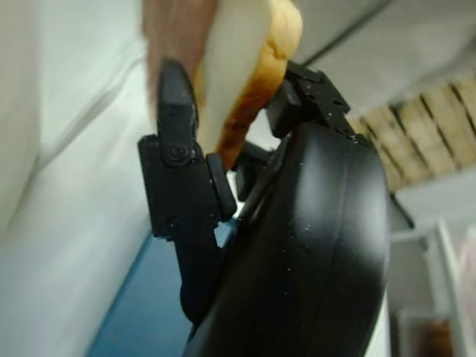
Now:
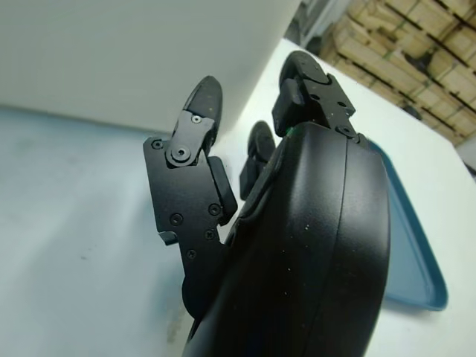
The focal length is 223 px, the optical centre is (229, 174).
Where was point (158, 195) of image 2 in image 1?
on the gripper
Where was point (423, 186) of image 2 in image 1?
hidden
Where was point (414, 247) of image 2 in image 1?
out of view
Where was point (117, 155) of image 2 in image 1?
out of view
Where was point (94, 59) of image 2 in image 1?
out of view
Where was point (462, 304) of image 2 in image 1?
out of view
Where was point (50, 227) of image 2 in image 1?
out of view
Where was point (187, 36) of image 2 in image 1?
out of view
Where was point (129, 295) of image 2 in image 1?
out of view
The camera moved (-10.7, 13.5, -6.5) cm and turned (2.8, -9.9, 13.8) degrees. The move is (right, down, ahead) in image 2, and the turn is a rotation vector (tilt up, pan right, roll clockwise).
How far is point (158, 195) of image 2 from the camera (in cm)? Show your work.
In image 1: it moves with the camera, so can't triangulate
Depth by eye ≈ 7.5 cm
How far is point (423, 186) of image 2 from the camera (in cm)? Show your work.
In image 1: hidden, so can't triangulate
Depth by eye ≈ 34.9 cm
